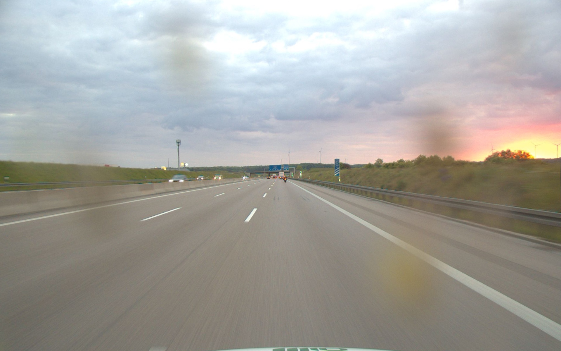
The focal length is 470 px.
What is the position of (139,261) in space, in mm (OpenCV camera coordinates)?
(-2524, 1474, 8196)

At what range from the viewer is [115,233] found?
39.3 ft

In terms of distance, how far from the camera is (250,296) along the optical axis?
19.4 feet

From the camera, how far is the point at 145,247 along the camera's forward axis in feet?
31.9

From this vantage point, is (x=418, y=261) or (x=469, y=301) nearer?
(x=469, y=301)

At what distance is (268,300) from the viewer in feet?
18.9

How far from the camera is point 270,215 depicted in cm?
1758

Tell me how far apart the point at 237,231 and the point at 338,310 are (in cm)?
739

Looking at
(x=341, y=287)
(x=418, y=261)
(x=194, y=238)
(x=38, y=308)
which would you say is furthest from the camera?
(x=194, y=238)

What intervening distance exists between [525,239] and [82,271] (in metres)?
9.32

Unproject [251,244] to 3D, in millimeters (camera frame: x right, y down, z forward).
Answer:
(-730, 1478, 10270)

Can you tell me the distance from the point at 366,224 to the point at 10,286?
1035cm

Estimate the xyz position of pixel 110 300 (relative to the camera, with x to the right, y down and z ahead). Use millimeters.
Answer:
(-2084, 1459, 5645)

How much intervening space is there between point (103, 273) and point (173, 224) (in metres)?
6.93

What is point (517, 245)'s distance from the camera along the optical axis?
10.3 meters

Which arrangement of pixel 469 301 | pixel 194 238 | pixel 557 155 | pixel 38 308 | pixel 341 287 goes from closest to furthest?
pixel 38 308 < pixel 469 301 < pixel 341 287 < pixel 194 238 < pixel 557 155

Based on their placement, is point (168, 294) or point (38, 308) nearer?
point (38, 308)

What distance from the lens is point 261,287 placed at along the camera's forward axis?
20.9 ft

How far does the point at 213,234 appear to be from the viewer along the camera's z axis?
12.2m

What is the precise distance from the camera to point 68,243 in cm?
1029

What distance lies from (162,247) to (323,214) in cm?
923

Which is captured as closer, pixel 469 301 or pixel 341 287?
pixel 469 301

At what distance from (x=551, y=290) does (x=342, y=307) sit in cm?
297
